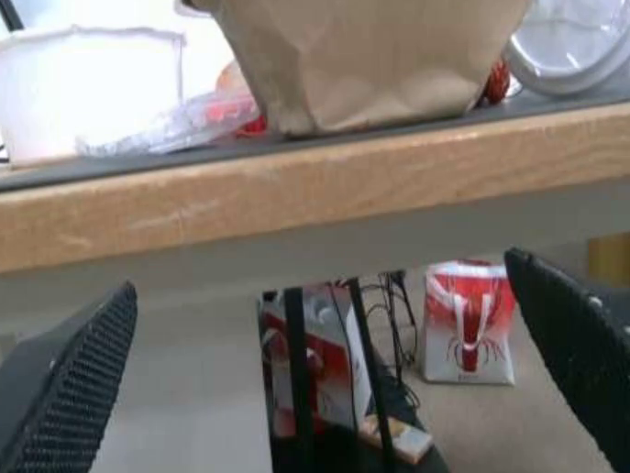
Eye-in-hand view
the point at (467, 344) depth from viewpoint (cm) ... 150.2
distance camera to the point at (461, 15) (cm) ... 20.4
direct distance the point at (467, 344)–the point at (309, 147) (cm) ... 144.7
closest to lens, the point at (322, 71) or the point at (615, 18) ... point at (322, 71)
straight-line distance the point at (615, 18) to the point at (161, 427) (cm) ... 86.0
